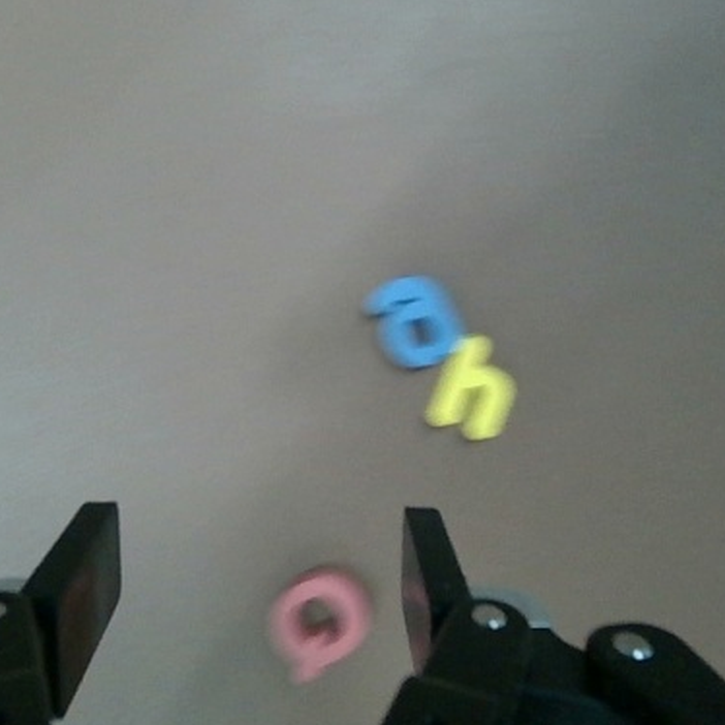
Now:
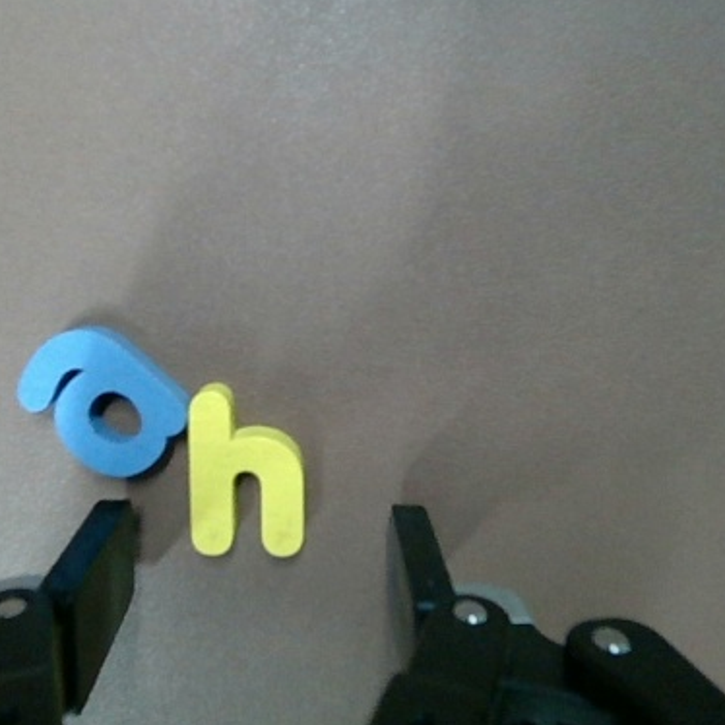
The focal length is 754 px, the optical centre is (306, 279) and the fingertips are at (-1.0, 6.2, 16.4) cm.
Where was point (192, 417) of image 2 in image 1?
[457, 350]
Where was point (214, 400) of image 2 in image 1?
[475, 344]
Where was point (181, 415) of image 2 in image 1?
[456, 344]
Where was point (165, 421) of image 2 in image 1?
[449, 344]
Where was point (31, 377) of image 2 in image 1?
[378, 294]
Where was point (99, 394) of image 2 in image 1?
[422, 317]
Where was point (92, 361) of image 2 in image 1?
[425, 298]
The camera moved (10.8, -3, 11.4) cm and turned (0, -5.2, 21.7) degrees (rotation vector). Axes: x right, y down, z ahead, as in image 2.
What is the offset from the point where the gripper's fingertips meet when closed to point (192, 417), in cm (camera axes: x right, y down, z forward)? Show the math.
Match in image 1: (457, 350)
Lens distortion: small
Without the rotation = (457, 350) rotated by (0, 5.2, -21.7) degrees = (544, 276)
Parallax in x = 544 − 192 = 352 px
Pixels from centre = 544 − 306 = 238 px
Depth = (focal length × move right − pixels from centre × move ahead) / parallax = (754 × 10.8 − 238 × 11.4) / 352 = (8143.2 − 2713.2) / 352 = 5430 / 352 = 15.4 cm
Right of the camera = (x − centre x) × depth / focal length = (192 − 306) × 15.4 / 754 = -2.3 cm
Down from the camera = (y − centre y) × depth / focal length = (417 − 279) × 15.4 / 754 = 2.8 cm
From the fingertips = (right, down, depth) − fingertips = (-2.3, 2.8, 15.4) − (-1.0, 6.2, 16.4) = (-1.3, -3.4, -1.0) cm
Between the fingers? no
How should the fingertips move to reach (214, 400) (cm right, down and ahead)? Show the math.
Match in image 1: (475, 344)
Lens distortion: small
Without the rotation = (475, 344) rotated by (0, 5.2, -21.7) degrees = (559, 264)
Parallax in x = 559 − 214 = 345 px
Pixels from centre = 559 − 306 = 253 px
Depth = (focal length × move right − pixels from centre × move ahead) / parallax = (754 × 10.8 − 253 × 11.4) / 345 = (8143.2 − 2884.2) / 345 = 5259 / 345 = 15.2 cm
Right of the camera = (x − centre x) × depth / focal length = (214 − 306) × 15.2 / 754 = -1.9 cm
Down from the camera = (y − centre y) × depth / focal length = (400 − 279) × 15.2 / 754 = 2.4 cm
From the fingertips = (right, down, depth) − fingertips = (-1.9, 2.4, 15.2) − (-1.0, 6.2, 16.4) = (-0.9, -3.8, -1.2) cm
Between the fingers? no
